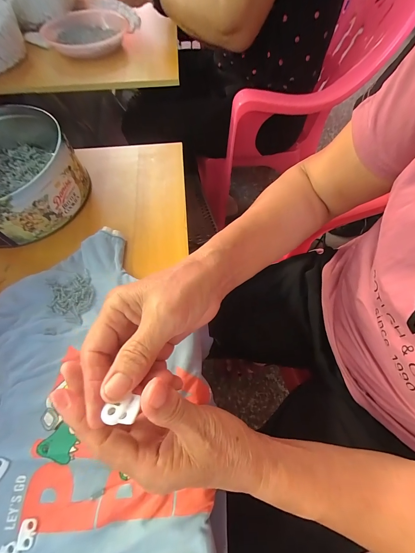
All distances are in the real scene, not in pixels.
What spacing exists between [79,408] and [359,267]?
1.076 feet

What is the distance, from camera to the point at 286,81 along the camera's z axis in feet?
1.934

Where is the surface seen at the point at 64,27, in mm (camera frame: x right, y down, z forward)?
(-365, -634, 666)

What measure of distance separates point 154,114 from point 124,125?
9.2cm

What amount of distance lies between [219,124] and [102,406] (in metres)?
0.759

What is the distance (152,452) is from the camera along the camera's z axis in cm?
16.7

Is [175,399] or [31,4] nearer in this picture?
[175,399]

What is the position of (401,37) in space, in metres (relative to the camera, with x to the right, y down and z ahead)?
(0.379, -0.467, 0.500)

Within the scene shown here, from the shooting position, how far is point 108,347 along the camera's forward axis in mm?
179

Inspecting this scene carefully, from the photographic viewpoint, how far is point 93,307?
0.964 feet

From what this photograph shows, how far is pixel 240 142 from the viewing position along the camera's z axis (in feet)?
2.205

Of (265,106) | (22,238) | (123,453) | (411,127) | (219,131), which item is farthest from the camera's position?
(219,131)

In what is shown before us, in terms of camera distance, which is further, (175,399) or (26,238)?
(26,238)

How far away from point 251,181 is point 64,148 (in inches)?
36.25

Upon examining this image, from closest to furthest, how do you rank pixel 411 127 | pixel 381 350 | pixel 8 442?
pixel 411 127
pixel 8 442
pixel 381 350

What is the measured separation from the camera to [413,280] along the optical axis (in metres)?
0.206

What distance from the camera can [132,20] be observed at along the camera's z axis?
2.471ft

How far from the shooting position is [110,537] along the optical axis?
7.64 inches

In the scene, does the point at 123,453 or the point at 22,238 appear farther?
the point at 22,238

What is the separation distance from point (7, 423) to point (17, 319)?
104mm

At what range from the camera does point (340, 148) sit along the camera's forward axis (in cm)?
26.1

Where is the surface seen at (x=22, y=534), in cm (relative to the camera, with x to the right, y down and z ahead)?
(-14.8, 20.7, 19.9)

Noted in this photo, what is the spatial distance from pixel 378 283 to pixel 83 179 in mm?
397
